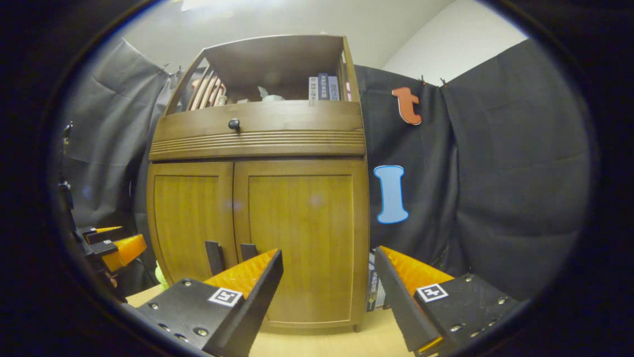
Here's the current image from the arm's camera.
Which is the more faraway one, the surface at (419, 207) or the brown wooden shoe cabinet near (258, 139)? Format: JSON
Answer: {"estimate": "surface at (419, 207)"}
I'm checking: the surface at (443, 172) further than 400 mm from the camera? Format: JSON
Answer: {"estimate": true}
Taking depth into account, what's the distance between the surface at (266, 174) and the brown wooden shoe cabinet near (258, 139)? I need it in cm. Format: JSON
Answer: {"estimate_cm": 10.2}
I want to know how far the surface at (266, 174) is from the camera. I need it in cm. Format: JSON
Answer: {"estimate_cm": 38.9}
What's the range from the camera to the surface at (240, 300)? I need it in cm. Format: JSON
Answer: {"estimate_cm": 6.6}
